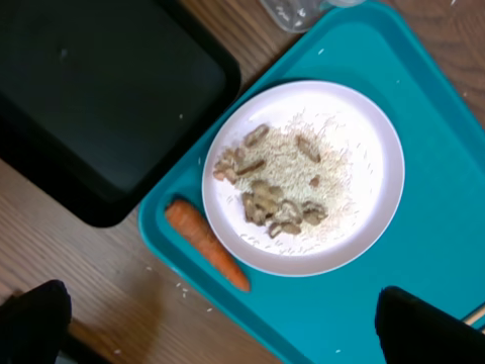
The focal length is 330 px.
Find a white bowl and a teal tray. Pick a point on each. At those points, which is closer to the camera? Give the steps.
White bowl: pixel (320, 105), depth: about 29.5 cm
Teal tray: pixel (462, 243), depth: about 34.7 cm
Depths: 29.5 < 34.7
Closer to the camera: white bowl
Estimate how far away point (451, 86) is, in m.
0.287
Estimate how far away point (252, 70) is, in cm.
29.2
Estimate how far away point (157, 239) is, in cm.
32.2
